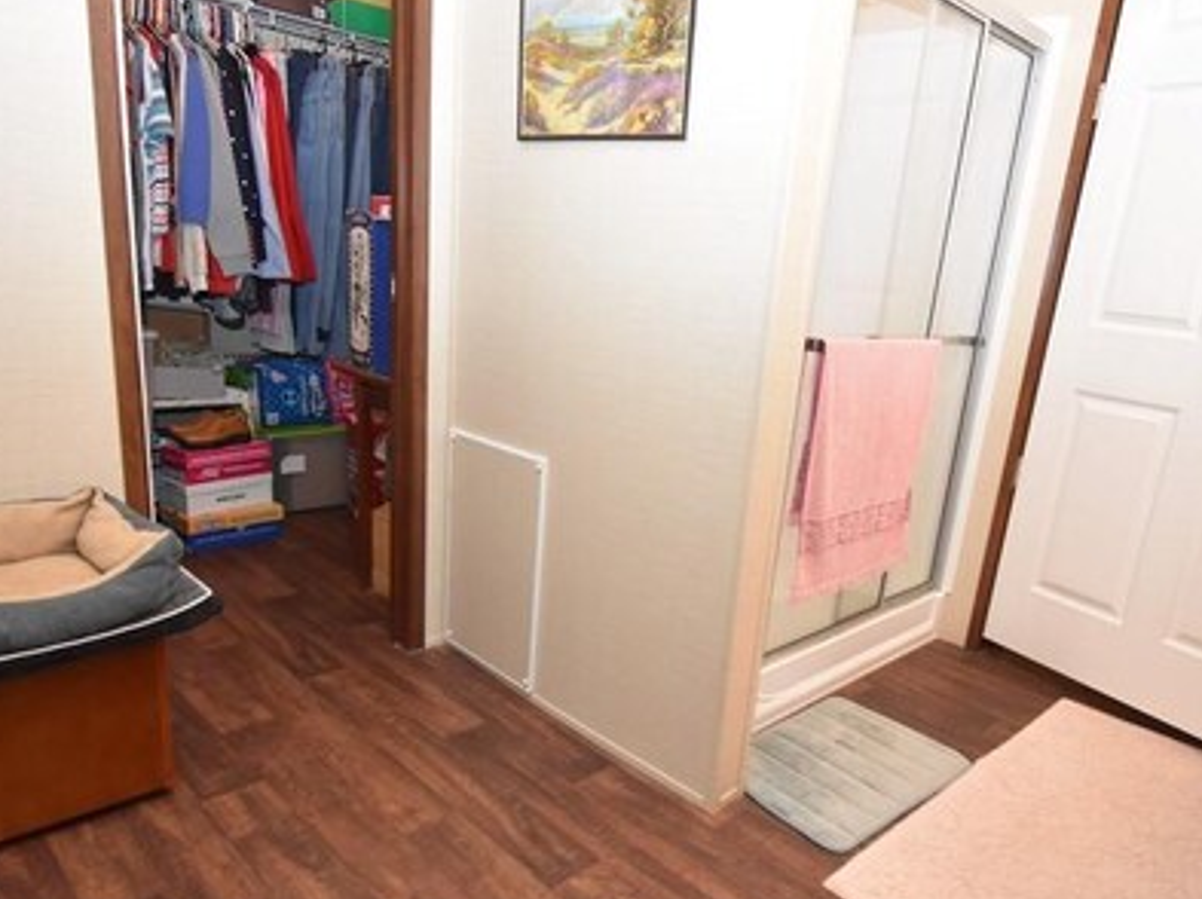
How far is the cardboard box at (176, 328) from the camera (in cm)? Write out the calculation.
Edges: (142, 325), (211, 325)
Actual span ≈ 25.9 cm
Span in the image = 211 − 142 = 69 px
Focal length ≈ 880 px
Distance from the camera = focal length × actual span ÷ span in the image = 880 × 25.9 ÷ 69 = 330.3 cm
